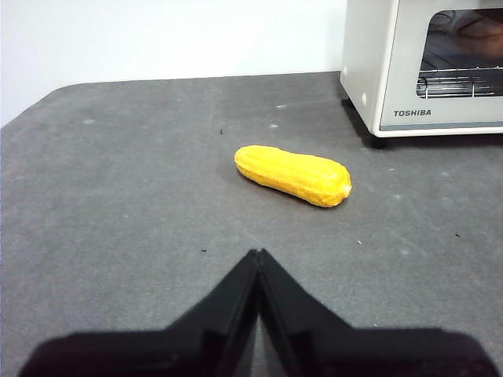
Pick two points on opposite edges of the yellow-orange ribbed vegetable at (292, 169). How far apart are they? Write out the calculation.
Actual span ~ 3.9 cm
Endpoints: (286, 191), (298, 154)
Apparent span = sqrt((298 - 286)**2 + (191 - 154)**2) = 39 px
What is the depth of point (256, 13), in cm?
68.2
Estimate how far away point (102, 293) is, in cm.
27.3
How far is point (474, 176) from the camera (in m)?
0.384
